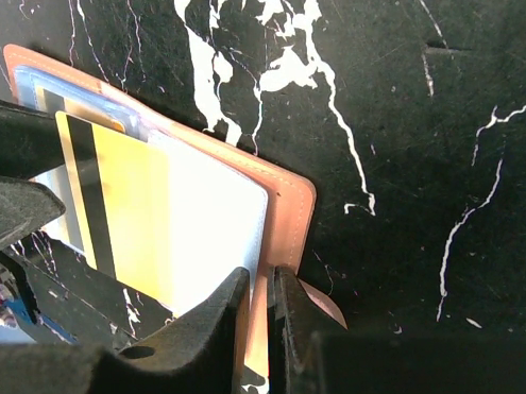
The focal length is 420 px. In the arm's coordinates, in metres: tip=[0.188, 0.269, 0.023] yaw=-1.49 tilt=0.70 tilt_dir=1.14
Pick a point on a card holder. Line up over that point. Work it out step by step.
Card holder: at (287, 197)
Going straight down, the gripper lands at: (264, 269)
Error right in the picture ≈ 0.007 m
Error up in the picture ≈ 0.029 m
Picture right, in the arm's axes = (cos(yaw), sin(yaw)) = (cos(-1.49), sin(-1.49)) = (0.081, -0.997)
Picture up, in the arm's axes = (-sin(yaw), cos(yaw)) = (0.997, 0.081)
Move = error right × picture right + error up × picture up = 0.007 × (0.081, -0.997) + 0.029 × (0.997, 0.081) = (0.029, -0.005) m
New position = tip + move = (0.188, 0.269) + (0.029, -0.005) = (0.217, 0.264) m
Distance to move = √(0.029² + (-0.005)²) = 0.029 m
Lined up already (within 0.02 m)? 0.029 ≥ 0.02, so no
